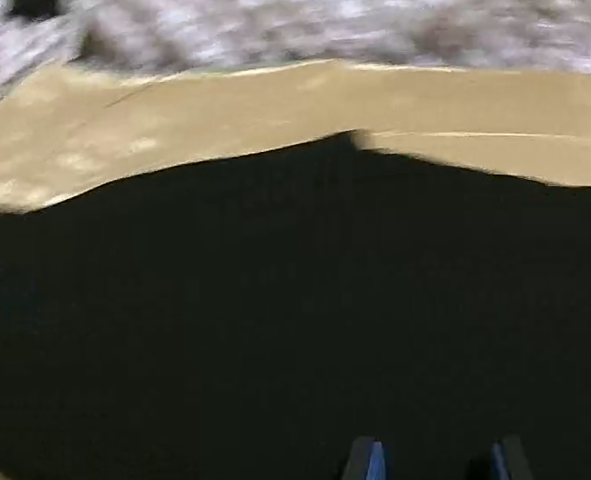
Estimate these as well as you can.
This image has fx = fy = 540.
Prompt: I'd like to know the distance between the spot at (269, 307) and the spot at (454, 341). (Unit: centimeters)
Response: 6.8

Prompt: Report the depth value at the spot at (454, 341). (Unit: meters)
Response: 0.147

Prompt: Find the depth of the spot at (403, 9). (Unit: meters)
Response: 0.489

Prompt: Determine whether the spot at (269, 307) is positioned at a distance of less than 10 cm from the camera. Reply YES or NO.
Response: NO

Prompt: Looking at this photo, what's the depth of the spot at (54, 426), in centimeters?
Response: 16.6

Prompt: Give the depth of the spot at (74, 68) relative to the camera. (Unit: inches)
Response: 23.9

